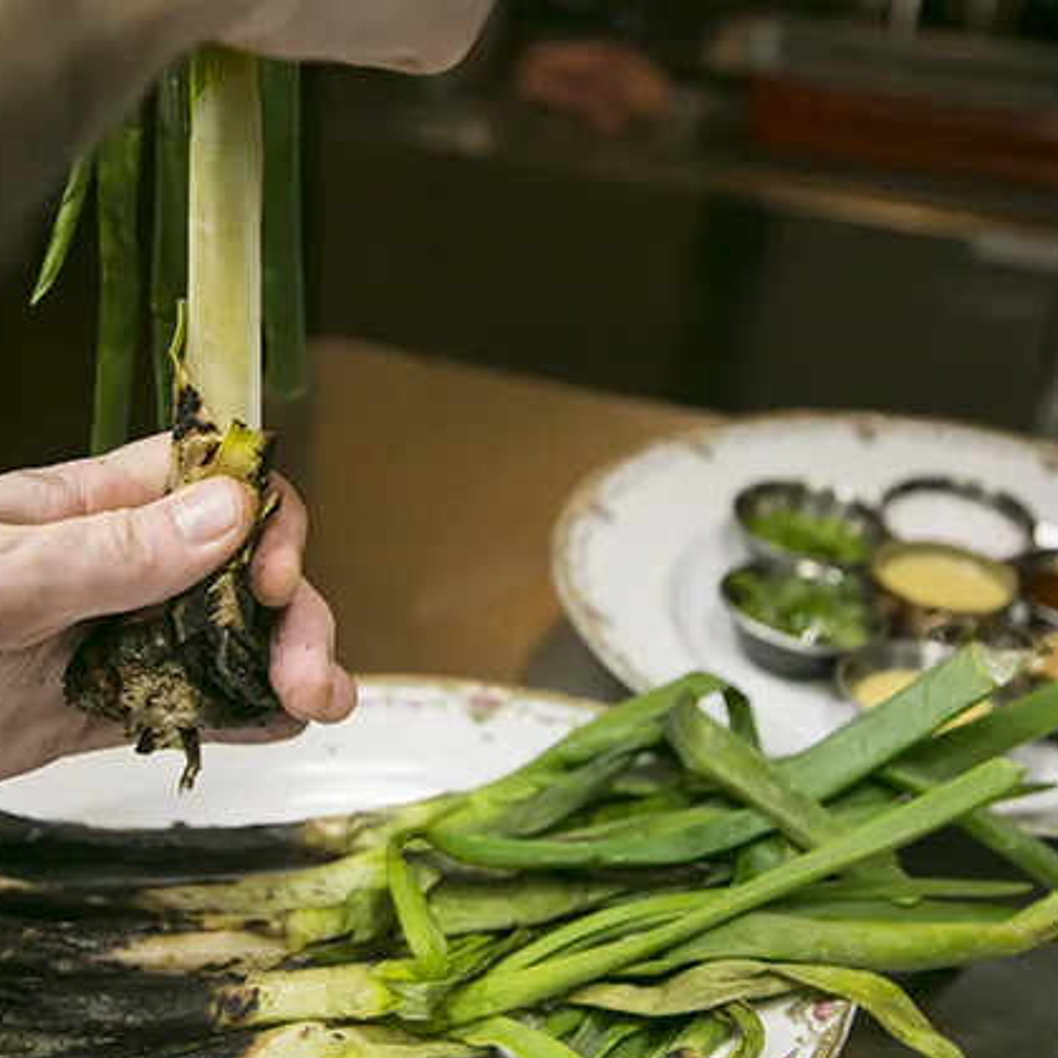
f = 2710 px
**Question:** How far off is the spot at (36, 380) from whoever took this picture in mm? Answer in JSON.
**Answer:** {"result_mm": 841}

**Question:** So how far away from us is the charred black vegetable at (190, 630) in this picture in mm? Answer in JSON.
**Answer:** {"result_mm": 725}

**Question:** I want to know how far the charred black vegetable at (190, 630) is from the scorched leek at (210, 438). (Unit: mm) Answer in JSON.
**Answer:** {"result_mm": 52}

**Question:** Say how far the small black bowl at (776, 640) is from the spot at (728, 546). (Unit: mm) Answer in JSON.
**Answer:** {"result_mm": 107}

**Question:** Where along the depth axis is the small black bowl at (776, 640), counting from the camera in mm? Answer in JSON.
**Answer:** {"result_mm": 992}

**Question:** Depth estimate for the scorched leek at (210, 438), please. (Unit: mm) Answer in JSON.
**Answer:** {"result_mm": 715}

